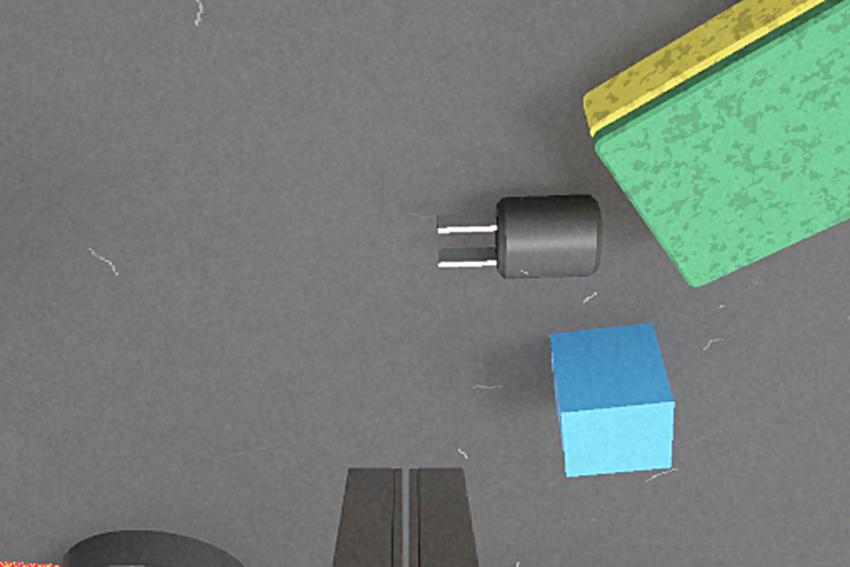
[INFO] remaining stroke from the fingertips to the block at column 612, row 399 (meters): 0.09
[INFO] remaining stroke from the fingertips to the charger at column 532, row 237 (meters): 0.11
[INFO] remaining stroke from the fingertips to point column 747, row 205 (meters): 0.10
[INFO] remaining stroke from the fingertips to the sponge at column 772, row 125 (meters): 0.10
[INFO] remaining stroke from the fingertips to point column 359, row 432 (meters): 0.13
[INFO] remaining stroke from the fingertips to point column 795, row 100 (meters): 0.10
